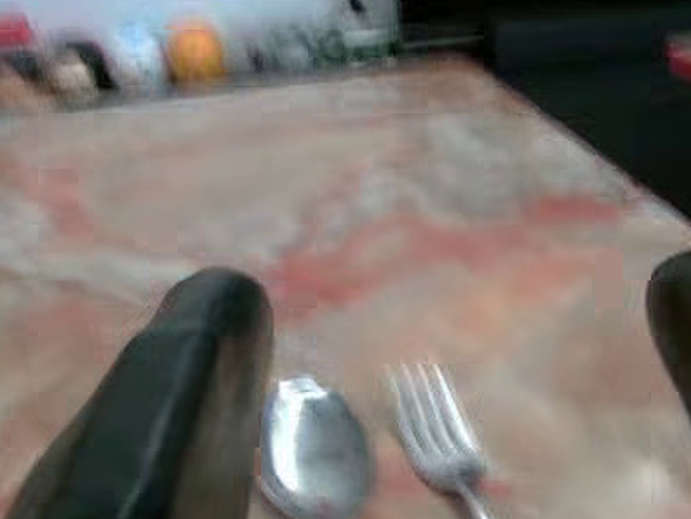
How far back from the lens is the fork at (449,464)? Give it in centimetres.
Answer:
24.3 cm
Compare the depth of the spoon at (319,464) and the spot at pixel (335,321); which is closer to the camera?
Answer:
the spoon at (319,464)
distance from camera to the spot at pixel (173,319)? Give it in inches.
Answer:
3.1 in
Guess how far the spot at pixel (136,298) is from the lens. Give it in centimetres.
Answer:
37.0 cm
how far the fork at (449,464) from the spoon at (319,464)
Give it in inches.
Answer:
1.9 in
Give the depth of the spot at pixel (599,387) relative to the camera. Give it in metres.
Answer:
0.277 m
